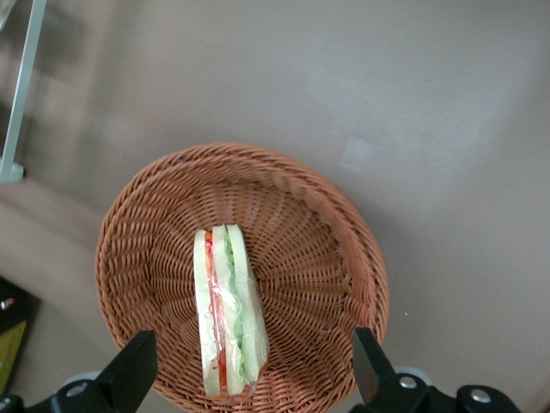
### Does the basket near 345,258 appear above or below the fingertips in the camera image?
In the camera image, the basket near 345,258 is above the fingertips.

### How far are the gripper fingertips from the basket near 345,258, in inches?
7.7 inches, roughly.

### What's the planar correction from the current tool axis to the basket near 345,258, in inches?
Aligning the claw with the basket near 345,258 in the tool frame takes 3.2 inches right and 1.0 inches down.

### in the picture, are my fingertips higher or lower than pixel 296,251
In the picture, the fingertips appear lower than pixel 296,251.

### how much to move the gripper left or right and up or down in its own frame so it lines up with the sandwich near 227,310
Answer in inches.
The gripper should go 1.2 inches left and 2.1 inches down.

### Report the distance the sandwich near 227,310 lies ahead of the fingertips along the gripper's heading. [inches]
Approximately 4.6 inches.

